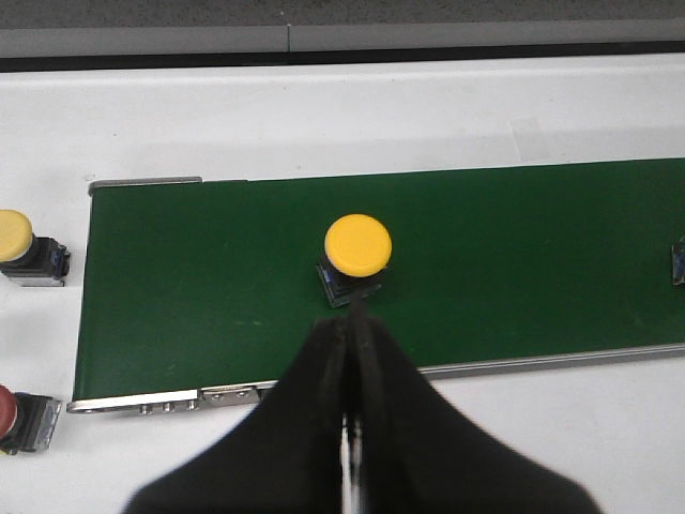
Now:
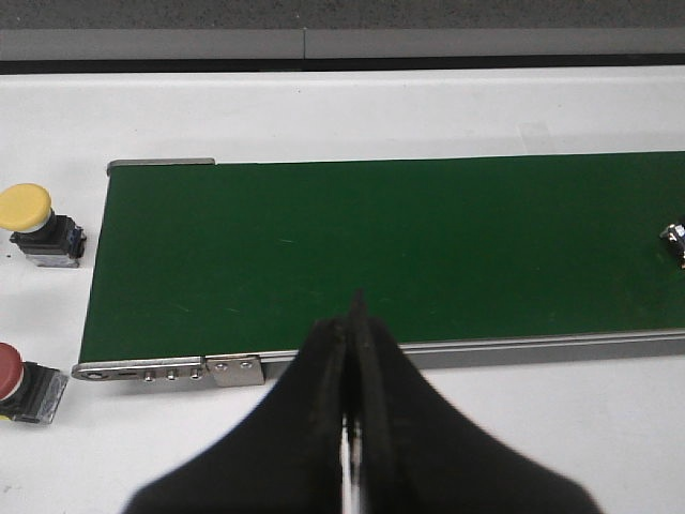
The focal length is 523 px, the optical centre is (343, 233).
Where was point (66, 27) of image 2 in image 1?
[35, 27]
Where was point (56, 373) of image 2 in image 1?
[48, 400]
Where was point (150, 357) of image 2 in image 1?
[145, 392]
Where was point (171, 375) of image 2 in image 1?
[168, 407]
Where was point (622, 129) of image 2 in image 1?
[613, 124]
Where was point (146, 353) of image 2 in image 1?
[141, 388]
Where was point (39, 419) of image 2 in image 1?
[35, 448]
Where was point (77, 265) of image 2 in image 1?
[63, 284]
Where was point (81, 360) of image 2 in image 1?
[76, 397]
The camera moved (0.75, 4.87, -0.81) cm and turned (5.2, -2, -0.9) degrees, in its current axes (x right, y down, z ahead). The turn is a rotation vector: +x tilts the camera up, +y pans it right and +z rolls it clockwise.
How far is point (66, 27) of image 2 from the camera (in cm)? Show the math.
Match in image 1: (35, 27)
Lens distortion: small
With the camera's turn undone = (35, 27) rotated by (-5.2, 2, 0.9) degrees = (71, 79)
Disparity in y = 79 - 27 = 52 px
Pixels from centre = 79 - 233 = -154 px
Depth = (focal length · move down - pixels from centre · move ahead) / disparity = (523 · 4.87 - (-154) · (-0.81)) / 52 = (2547.01 - 124.74) / 52 = 2422.27 / 52 = 46.6 cm
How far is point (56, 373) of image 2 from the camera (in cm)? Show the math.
Match in image 1: (48, 400)
Lens distortion: small
With the camera's turn undone = (48, 400) rotated by (-5.2, 2, 0.9) degrees = (59, 446)
Disparity in y = 446 - 373 = 73 px
Pixels from centre = 446 - 233 = 213 px
Depth = (focal length · move down - pixels from centre · move ahead) / disparity = (523 · 4.87 - 213 · (-0.81)) / 73 = (2547.01 - (-172.53)) / 73 = 2719.54 / 73 = 37.3 cm
